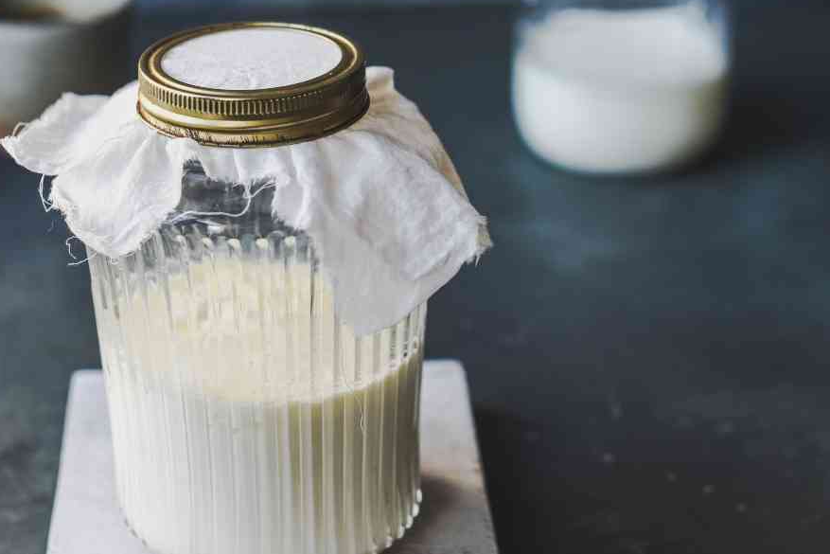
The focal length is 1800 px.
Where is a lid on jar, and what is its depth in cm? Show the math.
Position in the image: (252, 84)
Opposite edges: (140, 86), (363, 82)
Apparent span = sqrt((363 - 140)**2 + (86 - 82)**2) = 223 px
True span ~ 7.2 cm
Depth = focal length * true span / apparent span = 1800 * 7.2 / 223 = 58.1 cm
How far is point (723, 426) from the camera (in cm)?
78.9
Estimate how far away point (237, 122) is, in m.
0.562
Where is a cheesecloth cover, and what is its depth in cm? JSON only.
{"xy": [317, 182], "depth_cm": 55.9}
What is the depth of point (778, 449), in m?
0.773
